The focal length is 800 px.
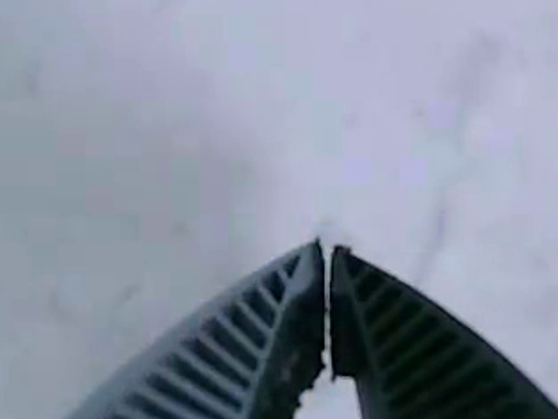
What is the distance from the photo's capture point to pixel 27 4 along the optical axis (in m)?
0.161

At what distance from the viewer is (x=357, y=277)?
4.91 inches

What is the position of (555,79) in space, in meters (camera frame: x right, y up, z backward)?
(0.054, 0.025, -0.151)

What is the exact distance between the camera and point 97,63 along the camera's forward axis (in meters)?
0.160

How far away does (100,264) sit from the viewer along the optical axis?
0.534 ft

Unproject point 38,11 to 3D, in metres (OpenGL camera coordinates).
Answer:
(-0.047, 0.039, -0.160)

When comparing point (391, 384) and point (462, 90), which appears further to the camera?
point (462, 90)

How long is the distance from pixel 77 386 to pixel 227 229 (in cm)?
4.1

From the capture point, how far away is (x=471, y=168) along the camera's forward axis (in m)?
0.154

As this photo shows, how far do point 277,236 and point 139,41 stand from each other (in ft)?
0.152

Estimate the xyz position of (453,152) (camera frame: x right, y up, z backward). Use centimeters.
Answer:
(3.4, 1.1, -15.4)

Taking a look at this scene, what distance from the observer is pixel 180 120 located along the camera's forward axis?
15.9 cm

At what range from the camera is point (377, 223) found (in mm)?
157

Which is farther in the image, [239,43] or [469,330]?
[239,43]

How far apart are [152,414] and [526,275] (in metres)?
0.084

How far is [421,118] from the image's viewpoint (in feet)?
0.506

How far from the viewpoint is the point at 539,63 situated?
15.1 centimetres

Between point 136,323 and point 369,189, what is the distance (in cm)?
5.2

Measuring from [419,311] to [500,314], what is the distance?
4.7 cm

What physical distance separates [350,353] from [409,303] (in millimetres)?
11
